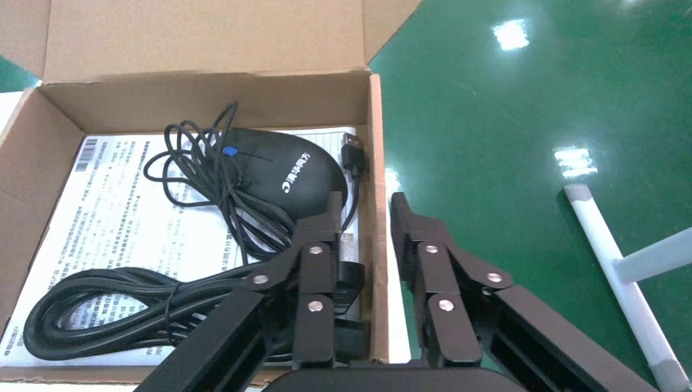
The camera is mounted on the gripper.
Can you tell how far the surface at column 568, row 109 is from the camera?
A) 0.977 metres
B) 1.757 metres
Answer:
A) 0.977 metres
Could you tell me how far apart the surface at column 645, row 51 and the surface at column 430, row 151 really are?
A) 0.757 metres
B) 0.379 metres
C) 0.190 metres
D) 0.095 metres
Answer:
A) 0.757 metres
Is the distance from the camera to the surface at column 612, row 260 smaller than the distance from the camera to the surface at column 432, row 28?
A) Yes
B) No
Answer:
A) Yes
